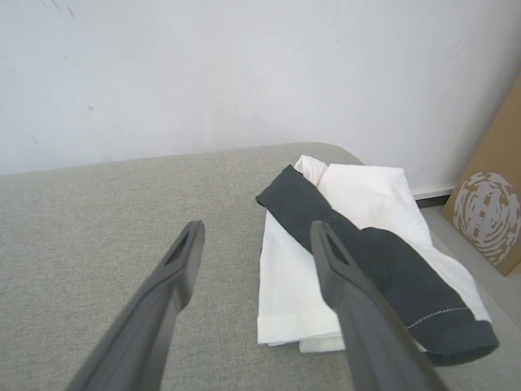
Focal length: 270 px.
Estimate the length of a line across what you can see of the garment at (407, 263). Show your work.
True size: about 18.0 cm
Edges: (319, 178), (495, 347)
Size in the image = sqrt((495 - 319)^2 + (347 - 178)^2) = 244 px
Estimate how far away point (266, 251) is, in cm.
22.8
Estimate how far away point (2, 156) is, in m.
0.506
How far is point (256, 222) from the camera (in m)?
0.288
